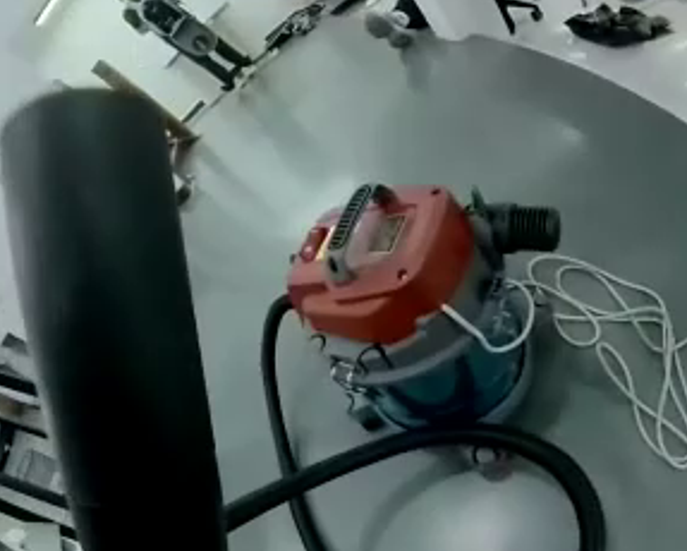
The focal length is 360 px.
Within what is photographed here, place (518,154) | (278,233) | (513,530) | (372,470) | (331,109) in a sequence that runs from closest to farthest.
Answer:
1. (513,530)
2. (372,470)
3. (518,154)
4. (278,233)
5. (331,109)

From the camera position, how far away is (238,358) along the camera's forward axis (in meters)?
1.24

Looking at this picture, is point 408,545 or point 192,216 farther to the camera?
point 192,216

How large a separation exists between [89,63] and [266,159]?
10.956ft

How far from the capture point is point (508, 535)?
52.9 cm

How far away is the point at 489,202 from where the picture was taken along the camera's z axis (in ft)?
3.41

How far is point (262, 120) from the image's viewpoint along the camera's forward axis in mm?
2773

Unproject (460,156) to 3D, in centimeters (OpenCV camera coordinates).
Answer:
(37.1, -37.3, 122.1)

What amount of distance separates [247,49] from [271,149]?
291.4 centimetres

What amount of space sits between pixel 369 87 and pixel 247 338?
1.48 meters

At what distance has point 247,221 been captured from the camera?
1872 mm

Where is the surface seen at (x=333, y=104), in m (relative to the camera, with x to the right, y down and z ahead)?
(-0.016, -0.961, 2.122)

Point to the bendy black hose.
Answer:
(580, 501)

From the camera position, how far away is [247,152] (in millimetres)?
2528

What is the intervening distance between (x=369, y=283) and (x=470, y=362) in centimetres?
20.5

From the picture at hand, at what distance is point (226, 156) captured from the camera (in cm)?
278.4

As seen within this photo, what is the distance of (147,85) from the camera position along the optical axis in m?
4.07

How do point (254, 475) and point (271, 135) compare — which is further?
point (271, 135)
